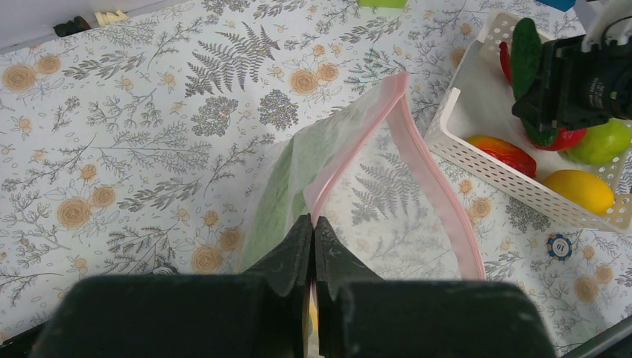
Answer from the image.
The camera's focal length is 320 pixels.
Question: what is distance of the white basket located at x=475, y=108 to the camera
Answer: The estimated depth of the white basket located at x=475, y=108 from the camera is 0.502 m.

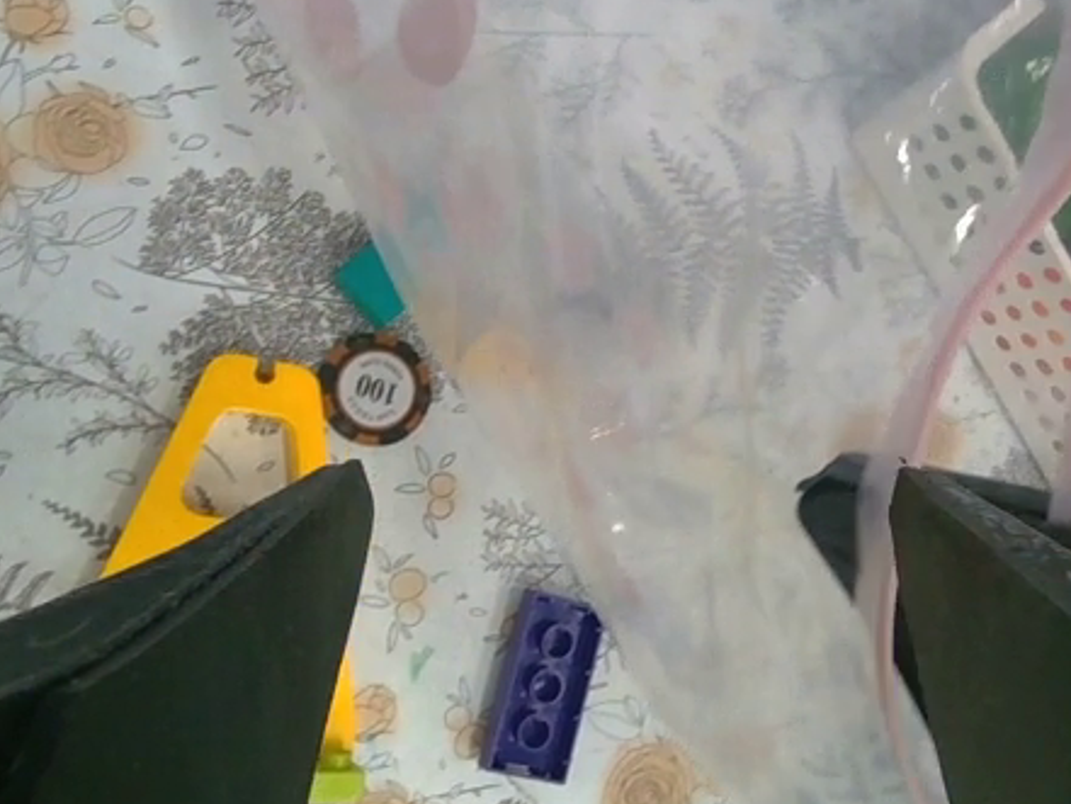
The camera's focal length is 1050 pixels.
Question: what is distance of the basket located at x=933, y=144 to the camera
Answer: The estimated depth of the basket located at x=933, y=144 from the camera is 0.441 m.

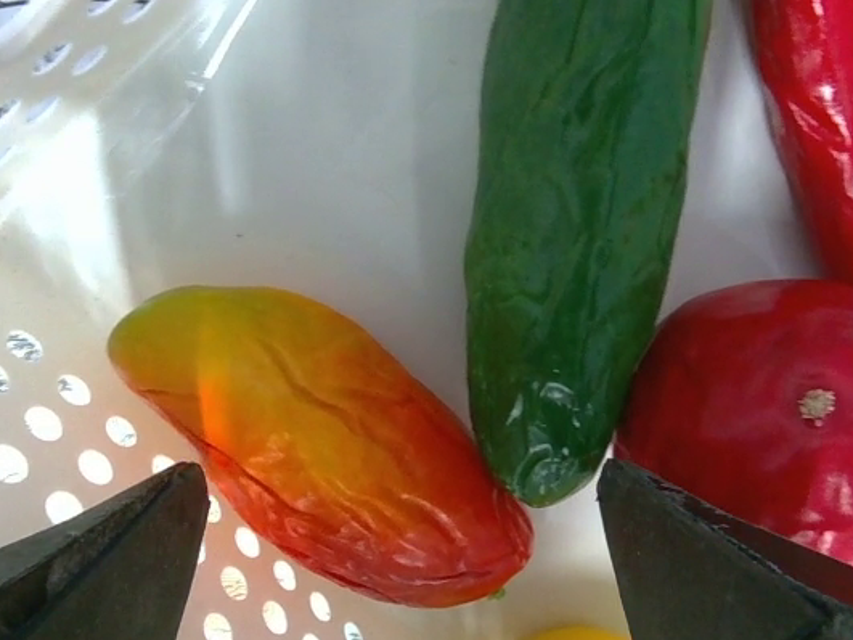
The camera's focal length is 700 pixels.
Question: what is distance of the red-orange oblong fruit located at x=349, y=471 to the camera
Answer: The estimated depth of the red-orange oblong fruit located at x=349, y=471 from the camera is 0.145 m.

